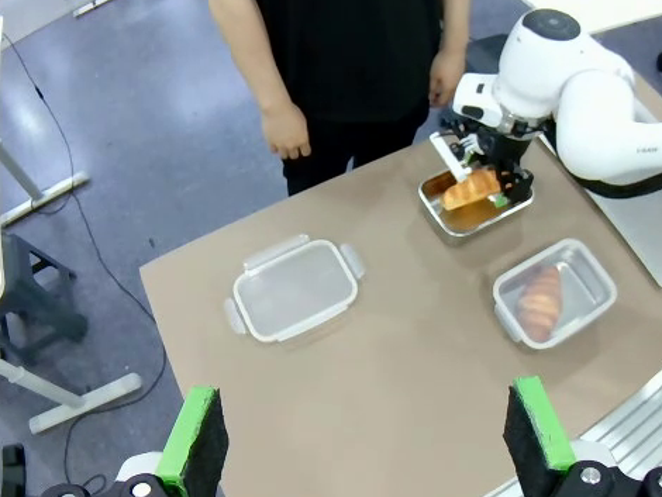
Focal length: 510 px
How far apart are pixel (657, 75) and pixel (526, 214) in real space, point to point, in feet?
6.9 feet
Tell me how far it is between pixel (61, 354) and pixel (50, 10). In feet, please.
8.3 feet
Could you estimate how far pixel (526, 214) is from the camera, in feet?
2.9 feet
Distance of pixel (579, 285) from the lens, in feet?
2.6 feet
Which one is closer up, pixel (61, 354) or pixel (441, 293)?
pixel (441, 293)
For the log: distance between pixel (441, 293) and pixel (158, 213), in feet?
4.9 feet
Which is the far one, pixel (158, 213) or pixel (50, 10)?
pixel (50, 10)
